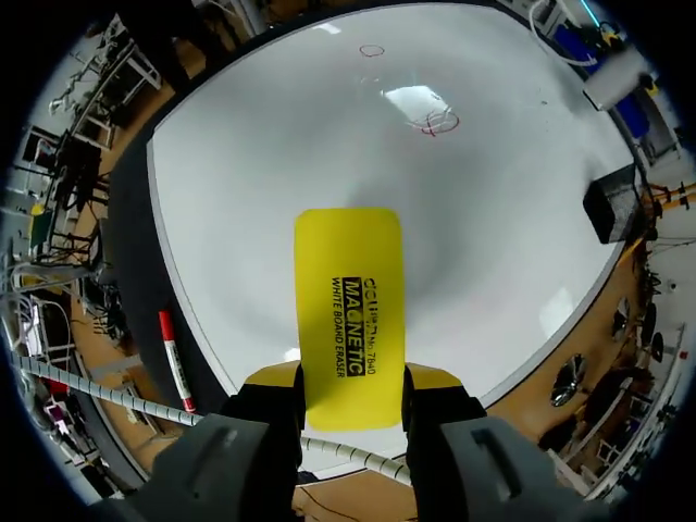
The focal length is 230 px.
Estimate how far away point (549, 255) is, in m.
0.18
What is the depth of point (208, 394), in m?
0.21
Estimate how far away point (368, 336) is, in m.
0.09
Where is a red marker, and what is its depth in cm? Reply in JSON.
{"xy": [165, 320], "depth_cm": 20.6}
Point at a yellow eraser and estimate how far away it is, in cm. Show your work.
Location: (349, 260)
Edge pixels: (298, 320), (403, 317)
Size in the image = sqrt((403 - 298)^2 + (320 - 317)^2) = 105 px
Actual size ≈ 4.4 cm
Distance = focal length * actual size / size in the image = 230 * 4.4 / 105 = 9.6 cm
